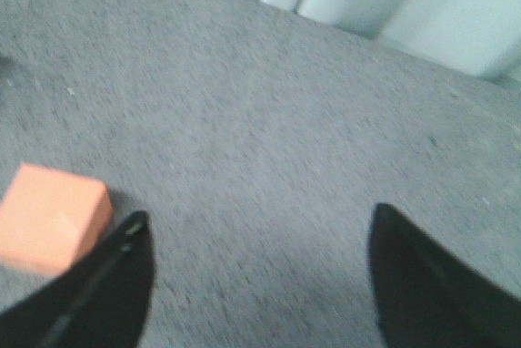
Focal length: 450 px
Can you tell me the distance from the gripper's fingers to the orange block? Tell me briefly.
Measured from the fingertips, the orange block is 22.6 centimetres away.
